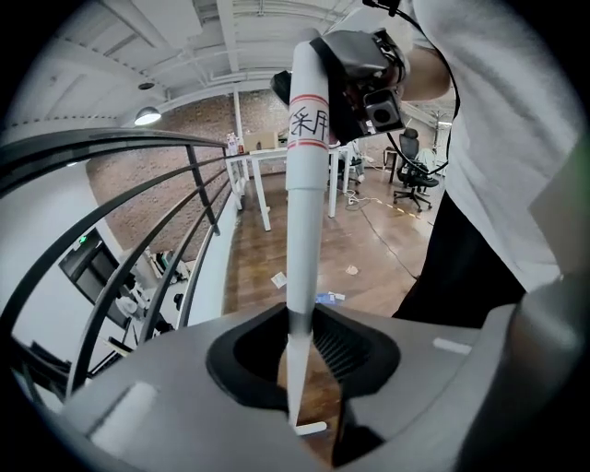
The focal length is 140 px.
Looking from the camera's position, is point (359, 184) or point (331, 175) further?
point (359, 184)

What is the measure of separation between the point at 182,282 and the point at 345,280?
5.861 metres

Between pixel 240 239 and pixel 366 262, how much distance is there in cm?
117.3

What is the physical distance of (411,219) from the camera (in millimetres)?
1475

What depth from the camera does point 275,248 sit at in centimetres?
120.3

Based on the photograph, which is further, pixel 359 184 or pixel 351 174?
pixel 351 174

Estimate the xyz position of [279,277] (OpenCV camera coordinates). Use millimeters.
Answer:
(-122, 300, 932)

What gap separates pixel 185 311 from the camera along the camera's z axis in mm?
502

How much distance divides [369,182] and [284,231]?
8.231 ft

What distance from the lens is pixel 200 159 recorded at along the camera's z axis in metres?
3.055

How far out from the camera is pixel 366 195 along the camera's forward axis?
2164mm

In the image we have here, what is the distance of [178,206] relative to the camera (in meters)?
0.624

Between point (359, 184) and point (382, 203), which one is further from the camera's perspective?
point (359, 184)

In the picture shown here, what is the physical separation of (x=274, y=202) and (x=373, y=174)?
3221 mm

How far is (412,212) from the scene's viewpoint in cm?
163.5

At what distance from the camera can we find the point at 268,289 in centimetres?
86.3

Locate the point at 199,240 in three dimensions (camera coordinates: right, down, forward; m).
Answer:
(-3.021, 0.179, 3.802)

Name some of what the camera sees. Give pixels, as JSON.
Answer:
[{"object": "handle", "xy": [304, 184]}]
